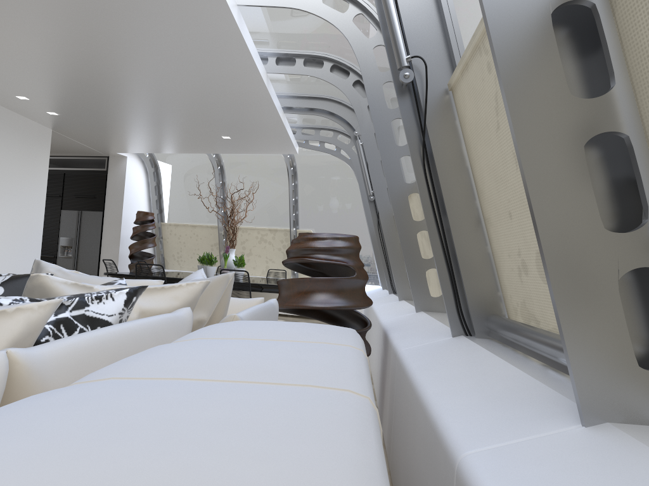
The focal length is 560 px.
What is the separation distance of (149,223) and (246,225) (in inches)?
77.3

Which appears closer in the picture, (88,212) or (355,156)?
(355,156)

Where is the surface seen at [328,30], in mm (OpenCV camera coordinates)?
(39, -1988, 5253)

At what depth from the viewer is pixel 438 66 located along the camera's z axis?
2.69 metres

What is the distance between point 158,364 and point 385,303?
5.17m

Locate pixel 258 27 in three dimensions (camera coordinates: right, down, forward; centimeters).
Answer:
(-62, -205, 535)

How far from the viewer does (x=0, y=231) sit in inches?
308

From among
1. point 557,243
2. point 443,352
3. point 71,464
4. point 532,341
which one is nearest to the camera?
point 71,464

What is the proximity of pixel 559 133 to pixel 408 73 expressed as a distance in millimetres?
1562

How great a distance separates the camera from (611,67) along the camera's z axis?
121 centimetres

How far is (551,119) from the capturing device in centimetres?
121

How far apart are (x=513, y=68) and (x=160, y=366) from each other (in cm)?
94

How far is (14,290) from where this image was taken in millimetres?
2266

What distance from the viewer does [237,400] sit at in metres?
0.65

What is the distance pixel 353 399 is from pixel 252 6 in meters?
4.28

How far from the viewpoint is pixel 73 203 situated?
11.3 m

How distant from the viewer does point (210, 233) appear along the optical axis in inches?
460

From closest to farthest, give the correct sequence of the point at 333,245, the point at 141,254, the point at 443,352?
the point at 443,352 < the point at 333,245 < the point at 141,254

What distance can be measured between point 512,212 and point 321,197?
8780mm

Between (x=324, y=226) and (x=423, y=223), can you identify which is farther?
(x=324, y=226)

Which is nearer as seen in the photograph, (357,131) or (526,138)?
(526,138)

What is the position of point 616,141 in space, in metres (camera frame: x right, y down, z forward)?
(0.66, -0.23, 1.28)

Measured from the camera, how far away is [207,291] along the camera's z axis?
2.03 m
